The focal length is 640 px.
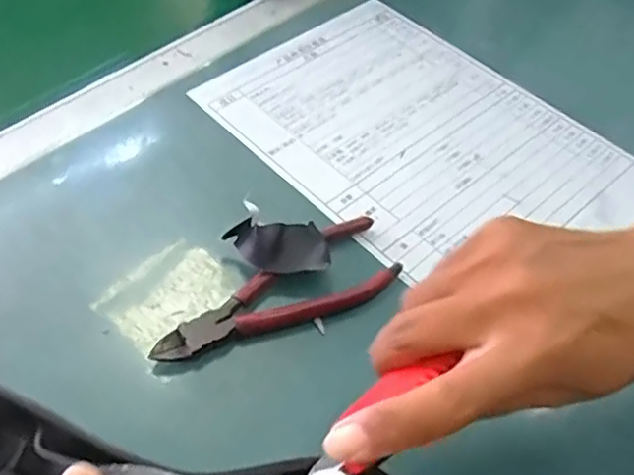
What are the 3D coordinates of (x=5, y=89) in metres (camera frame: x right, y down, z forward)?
(-0.760, -0.361, 1.501)

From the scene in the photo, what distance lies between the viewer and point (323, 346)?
0.359 meters

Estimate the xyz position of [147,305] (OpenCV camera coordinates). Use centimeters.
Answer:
(-9.8, 4.0, 36.1)

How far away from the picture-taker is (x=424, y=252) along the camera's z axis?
406 millimetres

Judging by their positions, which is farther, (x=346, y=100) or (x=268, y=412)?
(x=346, y=100)

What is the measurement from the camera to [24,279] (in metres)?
0.363

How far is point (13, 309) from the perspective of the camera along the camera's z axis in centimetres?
35.0

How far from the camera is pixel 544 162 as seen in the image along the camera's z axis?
468 mm

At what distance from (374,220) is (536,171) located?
0.133 meters

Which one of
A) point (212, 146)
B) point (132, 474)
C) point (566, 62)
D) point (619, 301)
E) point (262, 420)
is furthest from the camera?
point (566, 62)

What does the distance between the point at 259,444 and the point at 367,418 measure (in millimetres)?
128

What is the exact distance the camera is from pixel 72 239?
38.7 centimetres

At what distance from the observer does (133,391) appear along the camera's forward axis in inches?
12.98

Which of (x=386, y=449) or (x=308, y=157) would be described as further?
(x=308, y=157)

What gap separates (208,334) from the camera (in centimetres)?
34.3

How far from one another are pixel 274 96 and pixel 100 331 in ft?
0.756

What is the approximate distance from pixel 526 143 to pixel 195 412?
307mm

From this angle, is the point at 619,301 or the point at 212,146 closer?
the point at 619,301

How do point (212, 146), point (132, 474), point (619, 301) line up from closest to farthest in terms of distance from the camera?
point (132, 474), point (619, 301), point (212, 146)

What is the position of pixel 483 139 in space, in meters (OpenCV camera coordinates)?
(0.120, -0.071, 0.473)

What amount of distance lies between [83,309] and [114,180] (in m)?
0.101

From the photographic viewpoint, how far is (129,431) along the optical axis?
0.319 meters

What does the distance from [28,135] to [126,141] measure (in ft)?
0.236
